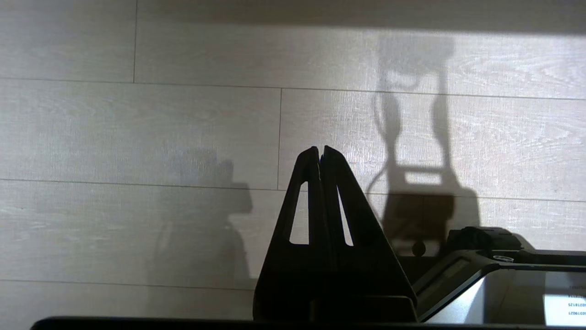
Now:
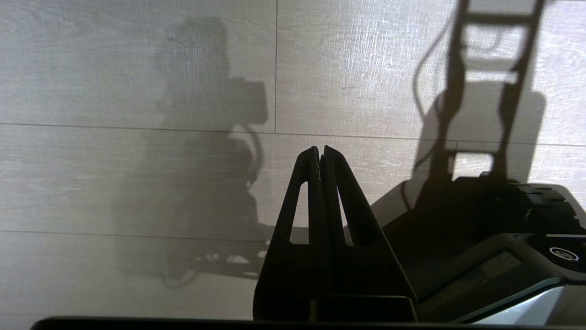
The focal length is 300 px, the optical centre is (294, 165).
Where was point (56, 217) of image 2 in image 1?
[79, 266]
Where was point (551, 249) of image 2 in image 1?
[494, 256]
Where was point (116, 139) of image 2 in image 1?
[148, 194]
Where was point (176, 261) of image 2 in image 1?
[181, 312]
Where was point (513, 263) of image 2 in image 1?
[464, 264]
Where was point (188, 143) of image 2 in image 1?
[207, 198]
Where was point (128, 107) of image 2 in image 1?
[164, 169]
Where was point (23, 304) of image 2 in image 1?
out of view
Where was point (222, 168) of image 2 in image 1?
[232, 219]
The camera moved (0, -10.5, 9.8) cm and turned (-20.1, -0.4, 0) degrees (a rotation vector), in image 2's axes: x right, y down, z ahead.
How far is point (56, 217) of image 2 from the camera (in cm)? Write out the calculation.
Same point in image 1: (79, 266)
Lens distortion: small
Corrected for the turn = (79, 266) rotated by (20.1, 0.4, 0) degrees = (93, 157)
Disparity in y = 157 - 217 = -60 px
Pixels from centre = 157 - 165 = -8 px
Depth = (focal length * move down - pixels from centre * move ahead) / disparity = (300 * (-10.5) - (-8) * 9.8) / (-60) = (-3150 - (-78.4)) / (-60) = -3071.6 / (-60) = 51.2 cm
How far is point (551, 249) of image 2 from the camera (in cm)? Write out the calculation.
Same point in image 1: (494, 256)
Lens distortion: small
Corrected for the turn = (494, 256) rotated by (20.1, 0.4, 0) degrees = (489, 148)
Disparity in y = 148 - 249 = -101 px
Pixels from centre = 148 - 165 = -17 px
Depth = (focal length * move down - pixels from centre * move ahead) / disparity = (300 * (-10.5) - (-17) * 9.8) / (-101) = (-3150 - (-166.6)) / (-101) = -2983.4 / (-101) = 29.5 cm
